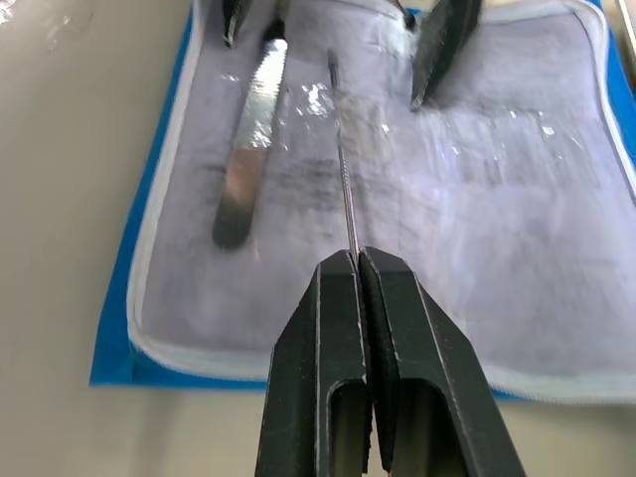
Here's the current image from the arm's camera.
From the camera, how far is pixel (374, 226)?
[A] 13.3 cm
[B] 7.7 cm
[A]
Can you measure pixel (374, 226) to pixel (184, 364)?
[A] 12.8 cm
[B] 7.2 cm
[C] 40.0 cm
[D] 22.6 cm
[B]
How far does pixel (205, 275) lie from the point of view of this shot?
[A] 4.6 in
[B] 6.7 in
[A]
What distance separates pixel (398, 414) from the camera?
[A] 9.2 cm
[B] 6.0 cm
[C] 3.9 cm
[B]
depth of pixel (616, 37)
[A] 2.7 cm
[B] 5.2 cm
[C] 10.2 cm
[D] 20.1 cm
[D]
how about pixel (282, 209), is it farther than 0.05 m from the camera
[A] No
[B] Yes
[B]
